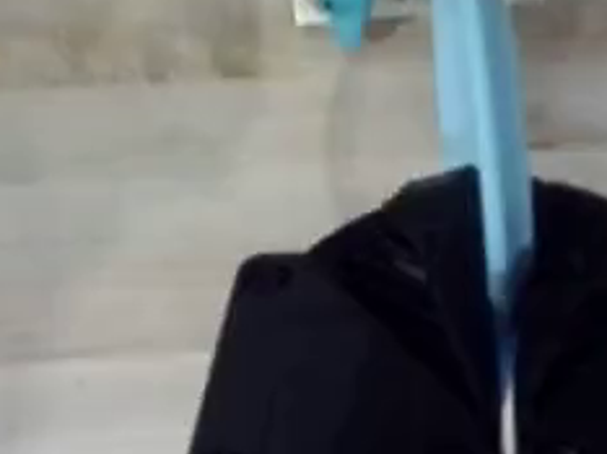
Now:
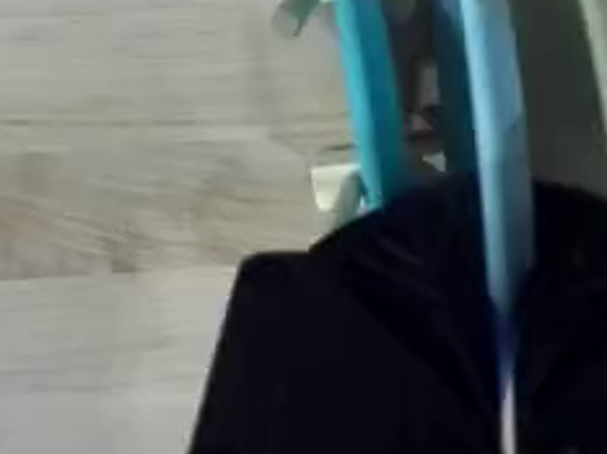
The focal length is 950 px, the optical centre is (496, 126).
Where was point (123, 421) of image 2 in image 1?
[143, 202]
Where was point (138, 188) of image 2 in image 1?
[175, 19]
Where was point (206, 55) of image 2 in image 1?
out of view
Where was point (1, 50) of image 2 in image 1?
out of view
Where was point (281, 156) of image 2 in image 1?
out of view
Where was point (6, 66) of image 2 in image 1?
out of view
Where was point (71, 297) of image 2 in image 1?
[118, 100]
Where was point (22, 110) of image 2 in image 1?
out of view
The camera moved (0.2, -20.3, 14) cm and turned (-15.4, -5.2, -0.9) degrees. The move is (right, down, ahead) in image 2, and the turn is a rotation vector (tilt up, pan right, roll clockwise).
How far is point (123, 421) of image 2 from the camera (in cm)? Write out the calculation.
In image 1: (143, 202)
Lens distortion: small
Corrected for the turn = (143, 202) rotated by (15.4, 5.2, 0.9) degrees = (235, -59)
Disparity in y = -59 - 421 = -480 px
Pixels from centre = -59 - 126 = -185 px
Depth = (focal length × move down - pixels from centre × move ahead) / disparity = (950 × (-20.3) - (-185) × 14) / (-480) = (-19285 - (-2590)) / (-480) = -16695 / (-480) = 34.8 cm
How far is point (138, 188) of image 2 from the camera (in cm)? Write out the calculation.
In image 1: (175, 19)
Lens distortion: small
Corrected for the turn = (175, 19) rotated by (15.4, 5.2, 0.9) degrees = (254, -253)
Disparity in y = -253 - 188 = -441 px
Pixels from centre = -253 - 126 = -379 px
Depth = (focal length × move down - pixels from centre × move ahead) / disparity = (950 × (-20.3) - (-379) × 14) / (-441) = (-19285 - (-5306)) / (-441) = -13979 / (-441) = 31.7 cm
